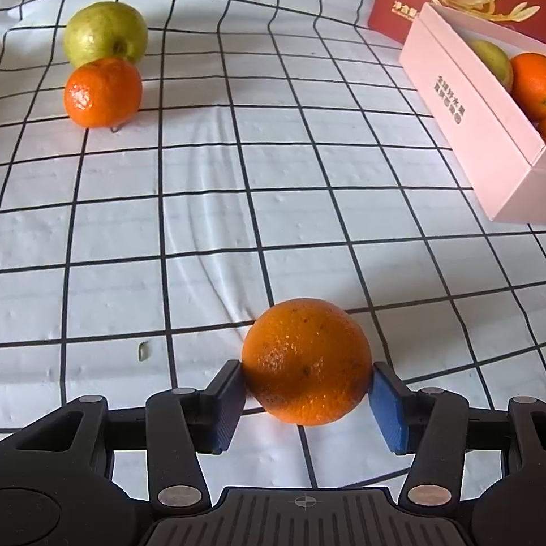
Q1. If a wiper moved leftward across the whole photo, which would it pass later, the smaller orange at (103, 93) or the black grid at (21, 248)?
A) the black grid
B) the smaller orange
A1. A)

Q2. After the smaller orange at (103, 93) and the black grid at (21, 248) trade places, the black grid at (21, 248) ends up on which side of where it started in the image, left or right?
A) left
B) right
A2. B)

Q3. Would `dist(the smaller orange at (103, 93)) > dist(the mandarin at (307, 356))` evaluate to true, with dist measured from the camera?
A) yes
B) no
A3. A)

Q4. Switching sharp focus from the mandarin at (307, 356) to the smaller orange at (103, 93), should the focus distance move nearer or farther?
A) farther
B) nearer
A4. A)

Q5. Ranked by vertical place in the image, with rank 1 nearest the top edge, which of the black grid at (21, 248) or the smaller orange at (103, 93) has the lower-numbered rank?
A) the smaller orange
B) the black grid
A5. A)

Q6. Which way, right or left, should you tell someone standing behind the camera and facing the same way to turn so the pink box at (521, 179) is straight ahead?
A) left
B) right
A6. B)

